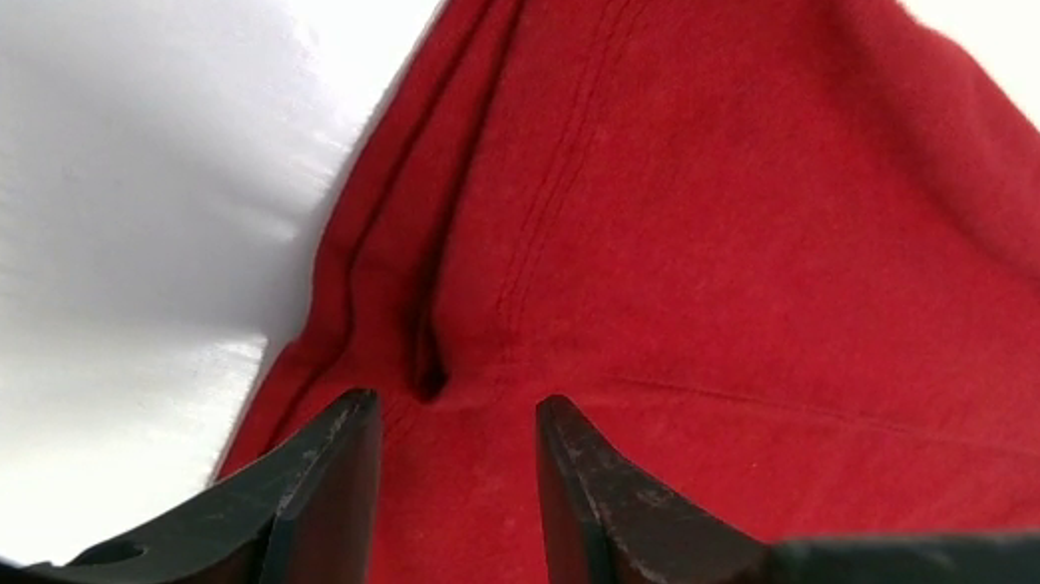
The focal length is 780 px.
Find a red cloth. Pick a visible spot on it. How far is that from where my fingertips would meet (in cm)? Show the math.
Where the fingertips would meet: pixel (459, 397), depth ≈ 14.9 cm
Red cloth: pixel (676, 182), depth ≈ 16.7 cm
Ahead = object depth - fingertip depth = 16.7 - 14.9 = 1.8 cm
Right of the fingertips ≈ 4.6 cm
Down from the fingertips ≈ -4.4 cm
Distance = √(ahead² + right² + down²) = √(1.8² + 4.6² + (-4.4)²) = 6.6 cm
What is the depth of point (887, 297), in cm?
22.2
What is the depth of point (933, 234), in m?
0.21
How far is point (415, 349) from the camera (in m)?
0.16
